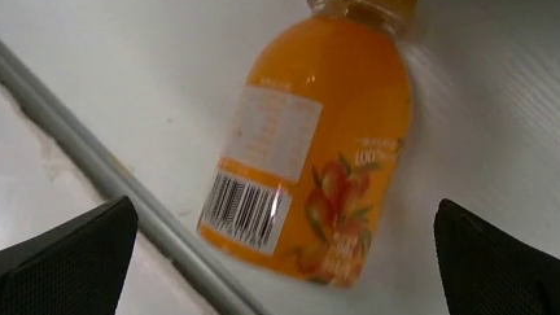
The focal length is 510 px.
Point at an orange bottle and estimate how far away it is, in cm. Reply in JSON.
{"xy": [318, 148], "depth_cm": 16.1}
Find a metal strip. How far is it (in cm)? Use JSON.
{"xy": [83, 141], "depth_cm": 26.6}
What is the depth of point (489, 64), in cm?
20.3
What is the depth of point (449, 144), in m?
0.211
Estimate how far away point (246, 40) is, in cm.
23.3
